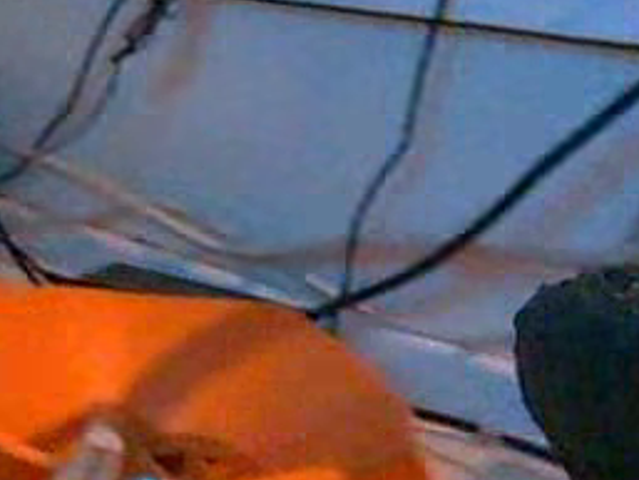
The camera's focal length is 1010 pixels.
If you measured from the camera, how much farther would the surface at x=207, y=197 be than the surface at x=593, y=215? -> The gap is 106 millimeters.
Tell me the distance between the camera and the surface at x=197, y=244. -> Maybe 586 millimeters.
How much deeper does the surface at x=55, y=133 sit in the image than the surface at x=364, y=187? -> Approximately 110 millimeters.
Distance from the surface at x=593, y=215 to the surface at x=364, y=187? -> About 113 millimeters apart.
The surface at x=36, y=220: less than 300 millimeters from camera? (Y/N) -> N
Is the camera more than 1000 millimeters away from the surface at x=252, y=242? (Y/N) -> N
